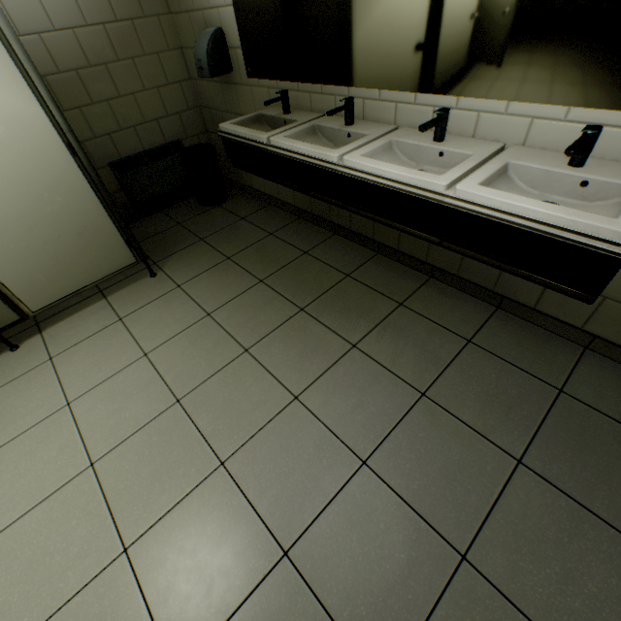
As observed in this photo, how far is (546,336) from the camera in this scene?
1.89 meters

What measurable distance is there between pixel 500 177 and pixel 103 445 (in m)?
2.41

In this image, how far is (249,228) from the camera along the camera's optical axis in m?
3.17

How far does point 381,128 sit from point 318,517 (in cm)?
213

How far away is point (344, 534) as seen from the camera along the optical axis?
1.31 meters

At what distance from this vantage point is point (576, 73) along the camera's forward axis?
125 cm

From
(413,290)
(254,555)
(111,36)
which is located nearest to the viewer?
(254,555)

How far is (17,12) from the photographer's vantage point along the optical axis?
231 centimetres

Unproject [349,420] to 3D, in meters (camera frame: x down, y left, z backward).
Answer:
(0.59, -0.21, -1.65)

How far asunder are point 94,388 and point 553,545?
8.14ft

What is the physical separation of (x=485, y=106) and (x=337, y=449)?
1857 mm

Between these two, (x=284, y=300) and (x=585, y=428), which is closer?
(x=585, y=428)

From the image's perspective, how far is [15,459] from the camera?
5.57 feet

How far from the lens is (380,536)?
129 cm

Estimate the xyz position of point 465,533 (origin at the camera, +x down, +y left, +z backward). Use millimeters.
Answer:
(913, -634, -1272)

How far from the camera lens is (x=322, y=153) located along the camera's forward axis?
1.72m

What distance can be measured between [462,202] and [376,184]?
0.44m

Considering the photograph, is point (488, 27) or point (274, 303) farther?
point (274, 303)

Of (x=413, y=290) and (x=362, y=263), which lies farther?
(x=362, y=263)

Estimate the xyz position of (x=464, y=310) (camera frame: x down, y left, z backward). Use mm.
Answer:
(-3, -1044, -2107)

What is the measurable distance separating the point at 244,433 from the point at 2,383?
176cm

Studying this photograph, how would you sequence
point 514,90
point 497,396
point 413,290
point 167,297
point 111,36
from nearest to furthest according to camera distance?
1. point 514,90
2. point 497,396
3. point 413,290
4. point 167,297
5. point 111,36

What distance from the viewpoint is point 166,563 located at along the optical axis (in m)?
1.31
